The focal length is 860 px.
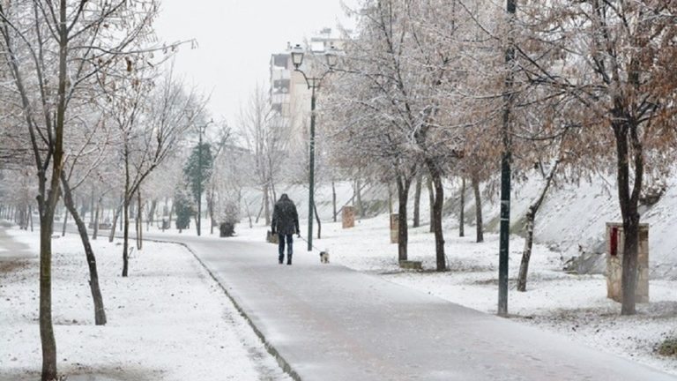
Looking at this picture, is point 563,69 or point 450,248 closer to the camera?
point 563,69

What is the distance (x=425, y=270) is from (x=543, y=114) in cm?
864

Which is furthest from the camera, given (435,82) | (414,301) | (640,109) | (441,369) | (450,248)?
(450,248)

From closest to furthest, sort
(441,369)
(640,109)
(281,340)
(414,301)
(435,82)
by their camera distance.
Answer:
(441,369) → (281,340) → (640,109) → (414,301) → (435,82)

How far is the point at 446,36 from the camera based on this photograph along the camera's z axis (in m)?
12.8

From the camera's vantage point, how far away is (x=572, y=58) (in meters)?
12.5

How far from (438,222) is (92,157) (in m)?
8.16

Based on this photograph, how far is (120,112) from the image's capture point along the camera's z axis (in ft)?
50.4

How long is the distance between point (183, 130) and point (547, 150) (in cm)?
1197

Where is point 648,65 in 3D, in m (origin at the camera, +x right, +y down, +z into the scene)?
(3.40, -1.37, 9.40)

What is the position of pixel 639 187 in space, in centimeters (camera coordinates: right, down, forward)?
(416, -4, 1184)

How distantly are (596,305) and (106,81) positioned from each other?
8.00m

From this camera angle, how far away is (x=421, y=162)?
65.1 feet

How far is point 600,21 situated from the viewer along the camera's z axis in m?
11.0

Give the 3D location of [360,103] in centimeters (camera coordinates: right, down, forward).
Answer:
(50, -202, 1997)

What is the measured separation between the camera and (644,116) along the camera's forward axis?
12320mm

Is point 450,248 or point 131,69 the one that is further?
point 450,248

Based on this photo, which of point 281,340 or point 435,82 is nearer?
point 281,340

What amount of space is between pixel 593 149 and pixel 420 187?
1043 inches

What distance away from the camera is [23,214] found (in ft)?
257

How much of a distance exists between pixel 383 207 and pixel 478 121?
46.4 metres

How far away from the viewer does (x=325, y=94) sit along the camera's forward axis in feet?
76.5

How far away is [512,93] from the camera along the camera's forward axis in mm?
11984
